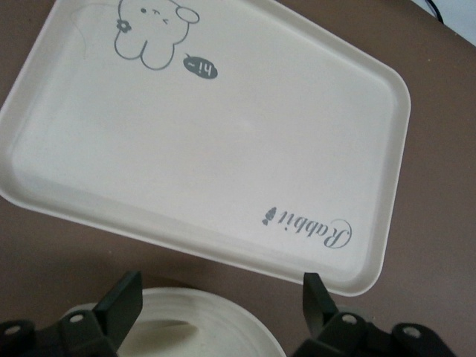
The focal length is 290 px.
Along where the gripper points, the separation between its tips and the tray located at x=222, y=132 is 7.1 cm.
